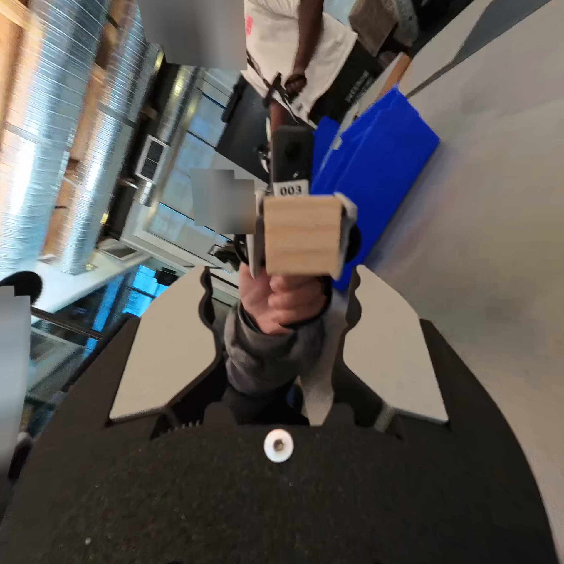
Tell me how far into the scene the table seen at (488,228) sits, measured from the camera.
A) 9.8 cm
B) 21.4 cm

B

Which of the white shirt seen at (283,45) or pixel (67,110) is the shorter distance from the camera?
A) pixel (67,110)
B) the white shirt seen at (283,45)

B

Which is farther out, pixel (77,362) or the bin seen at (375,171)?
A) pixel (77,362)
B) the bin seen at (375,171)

A

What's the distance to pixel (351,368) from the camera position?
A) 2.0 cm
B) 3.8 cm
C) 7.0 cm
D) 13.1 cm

C

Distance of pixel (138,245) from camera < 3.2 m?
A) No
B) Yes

A

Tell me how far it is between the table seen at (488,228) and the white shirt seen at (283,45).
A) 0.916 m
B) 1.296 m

B

